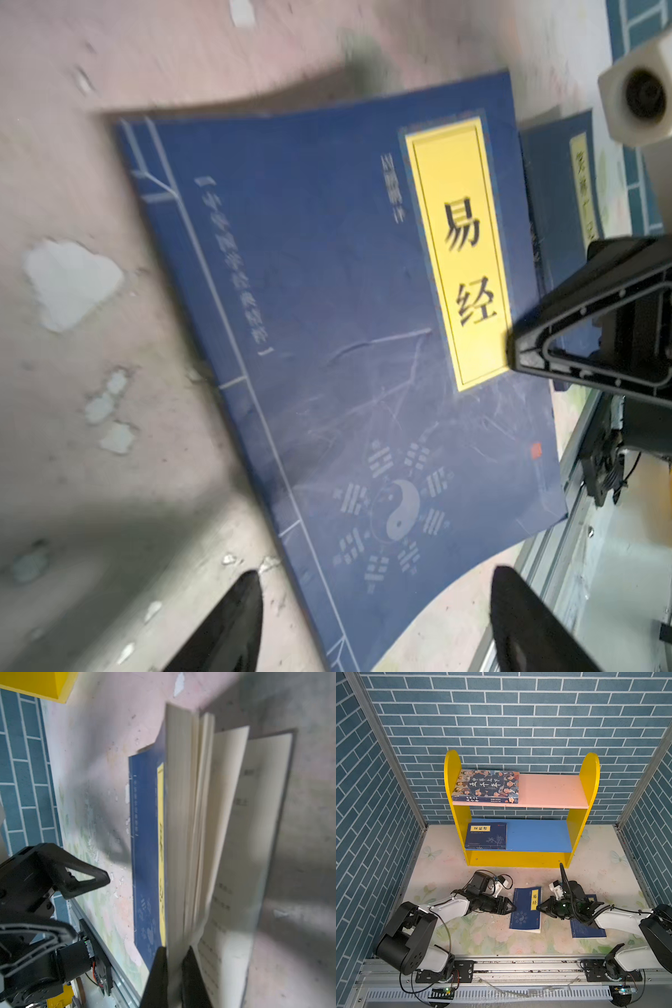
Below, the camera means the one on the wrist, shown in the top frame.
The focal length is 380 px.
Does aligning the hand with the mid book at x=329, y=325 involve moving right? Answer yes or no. No
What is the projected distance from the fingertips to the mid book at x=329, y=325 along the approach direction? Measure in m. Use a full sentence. The axial distance from the jaws to the mid book at x=329, y=325 is 0.051 meters.
